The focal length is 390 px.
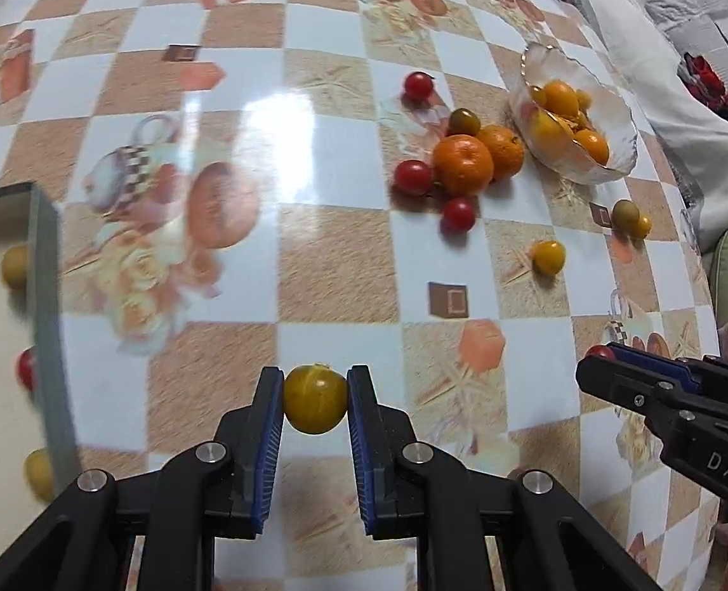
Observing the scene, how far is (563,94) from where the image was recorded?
266 mm

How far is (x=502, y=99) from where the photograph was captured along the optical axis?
0.285 metres

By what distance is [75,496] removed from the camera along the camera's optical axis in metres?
0.055

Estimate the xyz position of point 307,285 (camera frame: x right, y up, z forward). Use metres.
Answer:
(-0.029, 0.005, 0.198)

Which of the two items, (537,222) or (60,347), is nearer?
(60,347)

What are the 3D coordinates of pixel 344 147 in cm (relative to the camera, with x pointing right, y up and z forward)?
(-1.1, 9.0, 22.7)

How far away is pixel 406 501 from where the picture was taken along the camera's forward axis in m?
0.072

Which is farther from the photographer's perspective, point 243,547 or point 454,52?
point 454,52

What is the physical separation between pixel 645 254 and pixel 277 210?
314mm

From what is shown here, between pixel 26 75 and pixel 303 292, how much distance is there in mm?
278

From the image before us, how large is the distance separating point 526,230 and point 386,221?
0.103m

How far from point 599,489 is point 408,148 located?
0.269 metres

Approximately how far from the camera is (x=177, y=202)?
0.190 metres

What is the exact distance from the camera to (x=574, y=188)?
279mm

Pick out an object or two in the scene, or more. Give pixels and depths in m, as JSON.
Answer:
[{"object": "shallow box tray", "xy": [49, 288], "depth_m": 0.145}, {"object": "yellow cherry tomato", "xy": [315, 397], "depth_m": 0.110}]

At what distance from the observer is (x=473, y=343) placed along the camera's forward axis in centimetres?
21.5

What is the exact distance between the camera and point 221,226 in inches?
7.61

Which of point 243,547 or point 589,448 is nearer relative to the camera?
point 243,547
